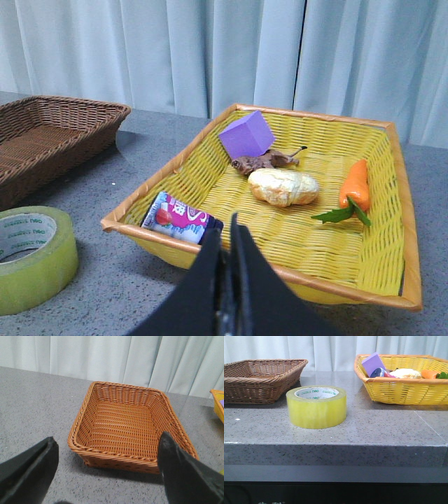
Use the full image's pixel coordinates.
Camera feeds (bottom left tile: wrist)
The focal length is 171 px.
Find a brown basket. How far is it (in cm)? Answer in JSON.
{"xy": [127, 428], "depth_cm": 45.4}
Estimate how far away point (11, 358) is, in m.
0.708
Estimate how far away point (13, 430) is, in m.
0.400
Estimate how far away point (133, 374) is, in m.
0.734
